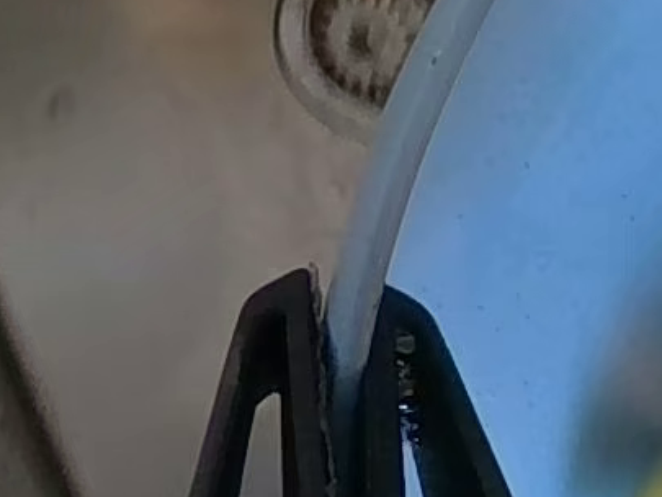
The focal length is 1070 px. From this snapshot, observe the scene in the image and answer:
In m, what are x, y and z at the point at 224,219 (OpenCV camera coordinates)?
(-0.052, -0.014, 0.523)

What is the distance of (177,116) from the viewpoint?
538 millimetres

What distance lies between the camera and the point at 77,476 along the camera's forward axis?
1.517 feet

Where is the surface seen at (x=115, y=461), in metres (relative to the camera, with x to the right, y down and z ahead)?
(-0.097, 0.096, 0.469)

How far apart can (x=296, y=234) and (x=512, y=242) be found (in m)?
0.38

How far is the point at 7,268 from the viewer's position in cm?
49.1

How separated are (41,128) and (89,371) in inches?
4.95

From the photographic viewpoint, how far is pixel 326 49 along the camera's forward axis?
0.57 meters

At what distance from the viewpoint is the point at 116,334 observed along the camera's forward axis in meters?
0.49

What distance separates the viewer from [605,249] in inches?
6.29

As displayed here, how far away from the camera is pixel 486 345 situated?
0.15 meters

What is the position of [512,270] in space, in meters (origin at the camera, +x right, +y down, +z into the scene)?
(0.025, 0.003, 0.150)

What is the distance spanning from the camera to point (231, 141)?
0.54 m

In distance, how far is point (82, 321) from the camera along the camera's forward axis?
1.607ft
